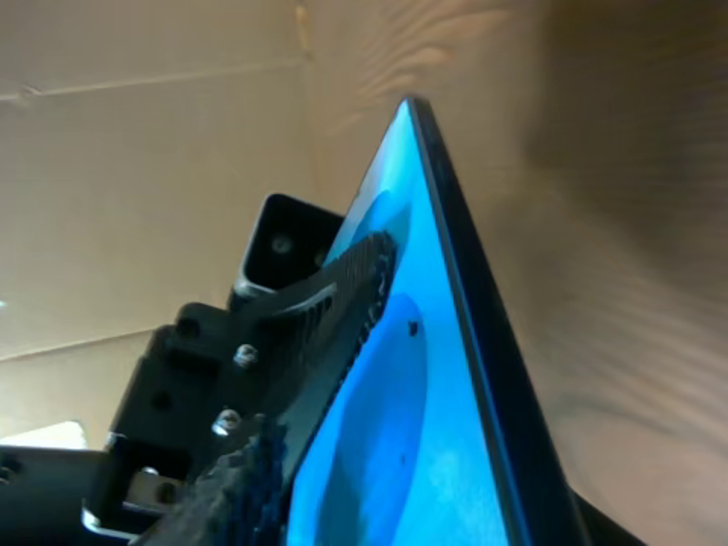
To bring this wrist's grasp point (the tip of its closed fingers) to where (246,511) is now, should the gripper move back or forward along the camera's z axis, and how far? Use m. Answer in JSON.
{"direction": "back", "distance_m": 0.031}

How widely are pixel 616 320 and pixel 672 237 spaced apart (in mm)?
48

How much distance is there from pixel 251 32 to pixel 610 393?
729 mm

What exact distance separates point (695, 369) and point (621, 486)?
80 millimetres

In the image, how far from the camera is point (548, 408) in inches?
10.82

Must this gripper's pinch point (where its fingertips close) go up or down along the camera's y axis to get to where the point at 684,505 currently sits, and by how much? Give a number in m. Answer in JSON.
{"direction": "down", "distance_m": 0.054}

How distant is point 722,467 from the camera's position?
170 mm

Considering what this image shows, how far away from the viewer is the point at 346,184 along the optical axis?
0.678 metres

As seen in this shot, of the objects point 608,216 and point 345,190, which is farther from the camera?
point 345,190

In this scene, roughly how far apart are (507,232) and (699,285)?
0.408 feet

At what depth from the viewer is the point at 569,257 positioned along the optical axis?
23.3 centimetres

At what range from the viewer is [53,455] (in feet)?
0.627

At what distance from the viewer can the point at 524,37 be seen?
0.774 ft

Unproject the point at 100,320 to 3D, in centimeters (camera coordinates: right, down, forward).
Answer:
(-42.2, 7.6, 77.4)

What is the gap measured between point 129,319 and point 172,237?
15.1 centimetres

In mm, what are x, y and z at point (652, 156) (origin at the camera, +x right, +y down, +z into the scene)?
(102, -41, 175)

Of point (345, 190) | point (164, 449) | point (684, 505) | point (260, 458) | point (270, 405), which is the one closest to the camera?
point (260, 458)

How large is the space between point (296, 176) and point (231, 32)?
236mm

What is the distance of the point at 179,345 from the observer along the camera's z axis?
15.0 cm

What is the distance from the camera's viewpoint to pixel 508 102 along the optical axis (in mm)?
259

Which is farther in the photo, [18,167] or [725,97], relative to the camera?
[18,167]

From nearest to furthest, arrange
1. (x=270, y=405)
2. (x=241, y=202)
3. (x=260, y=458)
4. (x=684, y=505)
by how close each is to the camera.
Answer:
(x=260, y=458), (x=270, y=405), (x=684, y=505), (x=241, y=202)

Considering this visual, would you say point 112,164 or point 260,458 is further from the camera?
point 112,164

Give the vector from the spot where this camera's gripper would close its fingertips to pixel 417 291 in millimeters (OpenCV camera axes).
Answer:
(13, -31, 0)

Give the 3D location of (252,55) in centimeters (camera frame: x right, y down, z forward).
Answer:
(-17.3, -33.6, 75.2)

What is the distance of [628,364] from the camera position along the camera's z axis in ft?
0.675

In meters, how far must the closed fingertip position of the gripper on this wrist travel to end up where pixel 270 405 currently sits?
0.036
